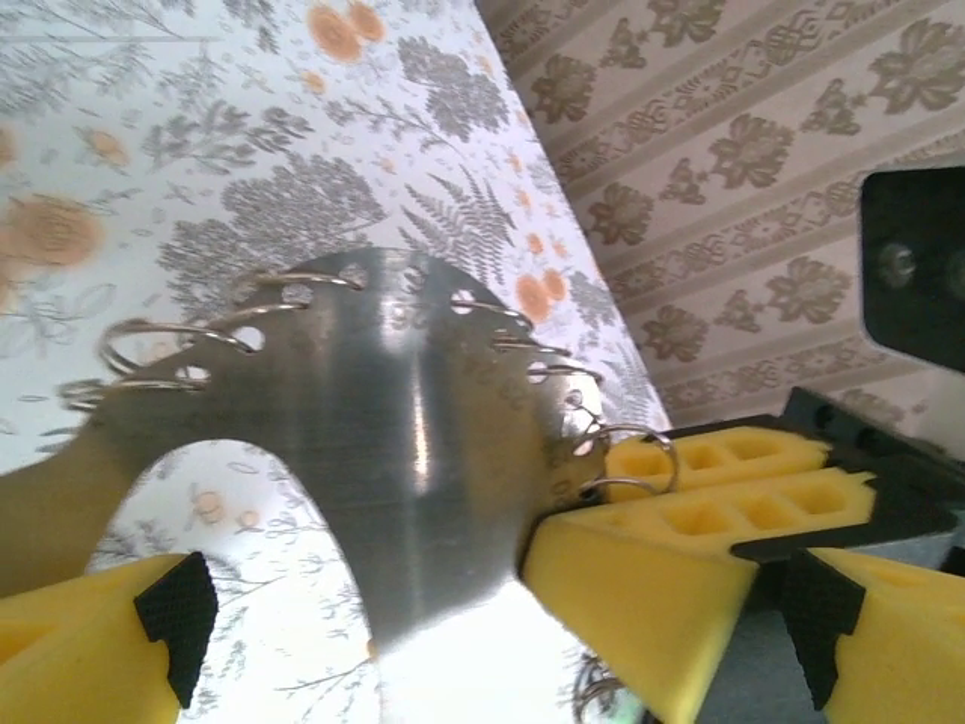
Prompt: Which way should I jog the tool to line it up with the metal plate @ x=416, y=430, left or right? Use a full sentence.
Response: Relative to my fingers, the metal plate @ x=416, y=430 is on my left.

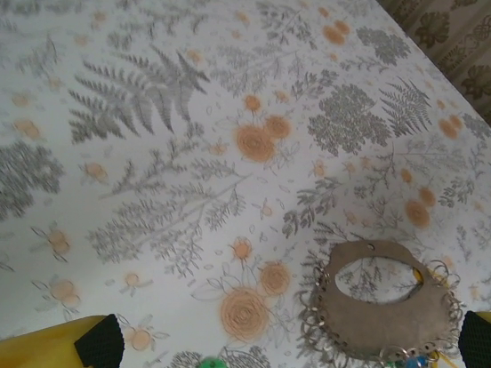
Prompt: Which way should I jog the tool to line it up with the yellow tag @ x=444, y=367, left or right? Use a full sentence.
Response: Relative to my fingers, the yellow tag @ x=444, y=367 is on my right.

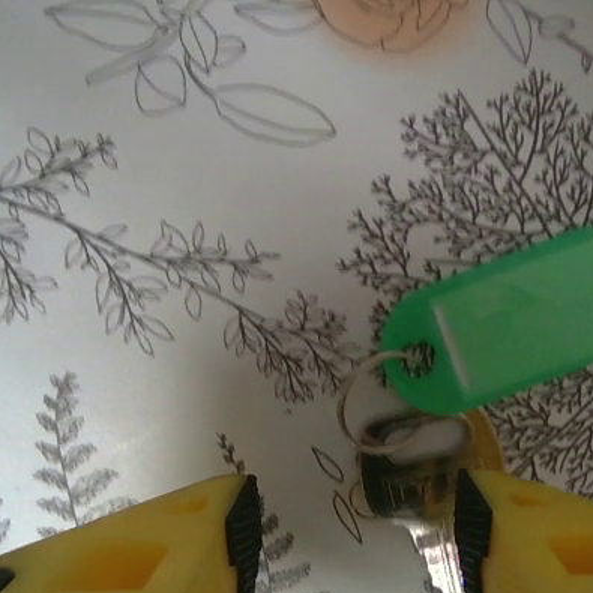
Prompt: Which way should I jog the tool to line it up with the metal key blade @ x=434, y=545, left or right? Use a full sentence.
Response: Relative to my fingers, the metal key blade @ x=434, y=545 is on my right.

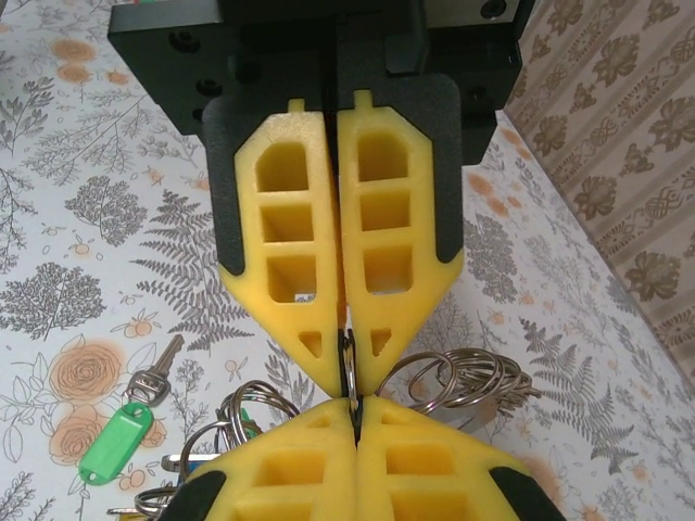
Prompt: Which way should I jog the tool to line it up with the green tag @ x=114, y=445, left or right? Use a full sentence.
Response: Relative to my fingers, the green tag @ x=114, y=445 is on my left.

